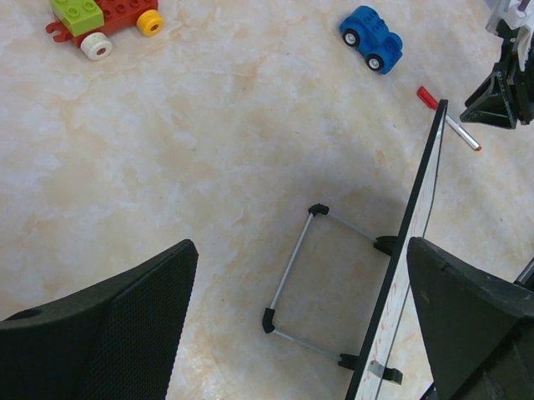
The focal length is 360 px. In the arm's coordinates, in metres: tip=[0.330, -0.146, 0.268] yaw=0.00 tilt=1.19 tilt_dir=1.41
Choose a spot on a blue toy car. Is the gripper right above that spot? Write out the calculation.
Blue toy car: at (365, 35)
Spot straight below the gripper: (211, 283)
Error right in the image ≈ 0.180 m
Error up in the image ≈ 0.340 m
Image right, in the arm's axes = (cos(yaw), sin(yaw)) = (cos(0.00), sin(0.00)) = (1.000, 0.000)
Image up, in the arm's axes = (-sin(yaw), cos(yaw)) = (0.000, 1.000)
Move = error right × image right + error up × image up = 0.180 × (1.000, 0.000) + 0.340 × (0.000, 1.000) = (0.180, 0.340) m
Target = tip + move = (0.330, -0.146) + (0.180, 0.340) = (0.510, 0.194) m
Distance to move = √(0.180² + 0.340²) = 0.385 m
Lined up (within 0.02 m)? 0.385 ≥ 0.02, so no
